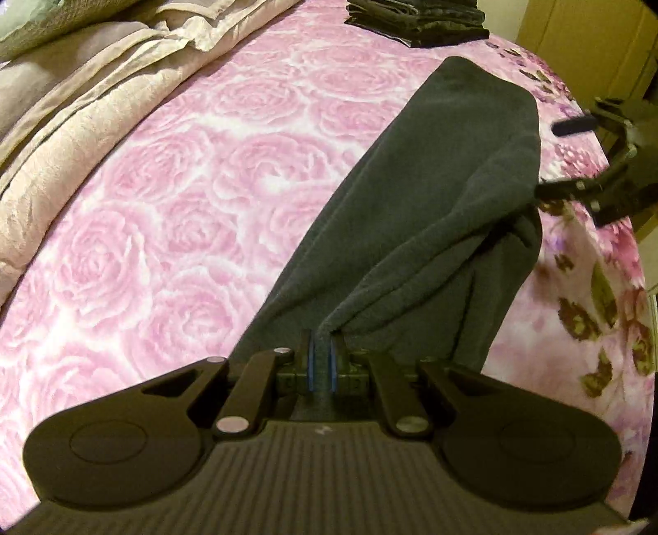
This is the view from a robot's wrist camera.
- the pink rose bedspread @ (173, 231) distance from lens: 26.6 cm.
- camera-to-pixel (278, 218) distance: 27.9 cm.
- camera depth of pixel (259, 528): 3.4 cm.
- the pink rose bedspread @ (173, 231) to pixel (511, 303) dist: 32.2 cm.
